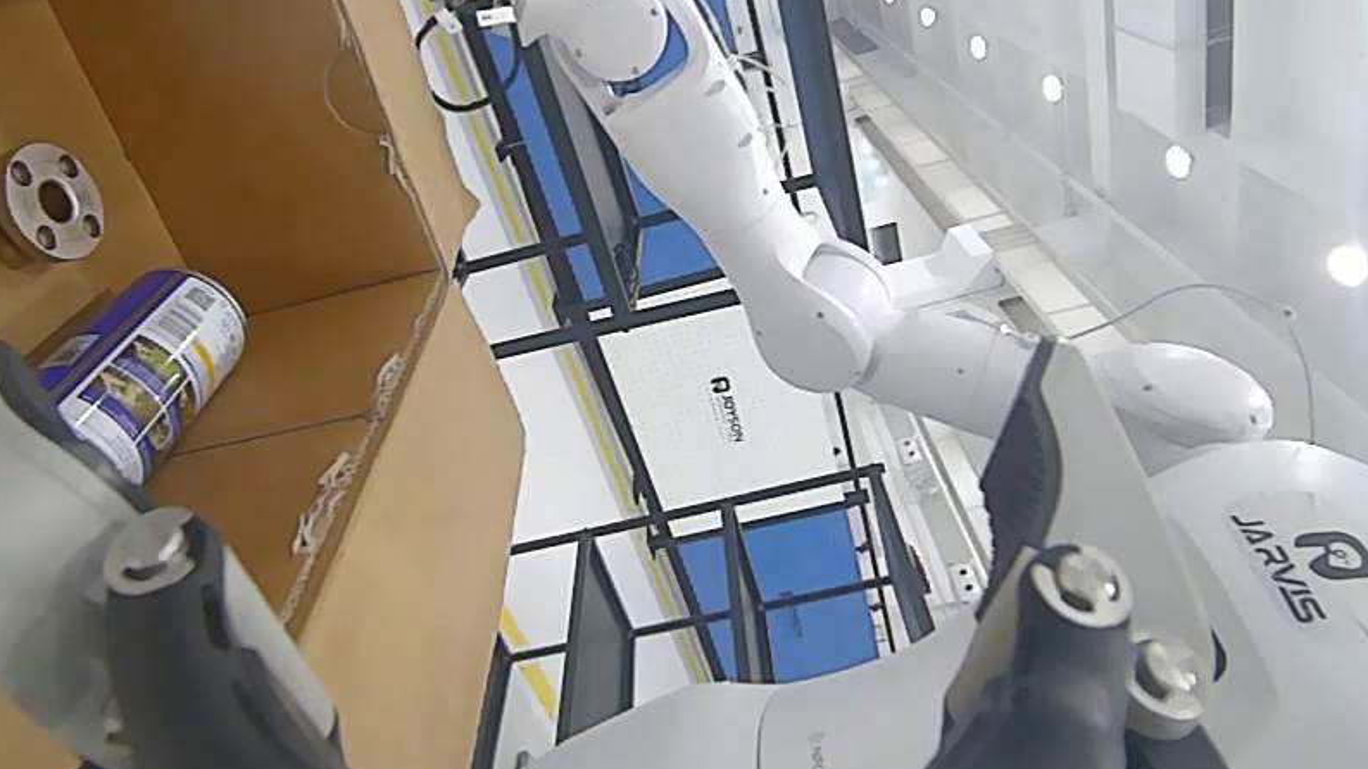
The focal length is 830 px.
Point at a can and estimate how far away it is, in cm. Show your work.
Location: (135, 376)
Edge pixels: (98, 315), (201, 407)
Apparent span = √((201 − 98)² + (407 − 315)²) = 138 px
Physical span ≈ 6.0 cm
Depth = focal length × physical span ÷ apparent span = 830 × 6.0 ÷ 138 = 36.1 cm
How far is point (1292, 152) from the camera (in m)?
4.434
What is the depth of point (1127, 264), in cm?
553.4
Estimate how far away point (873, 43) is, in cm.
689.6
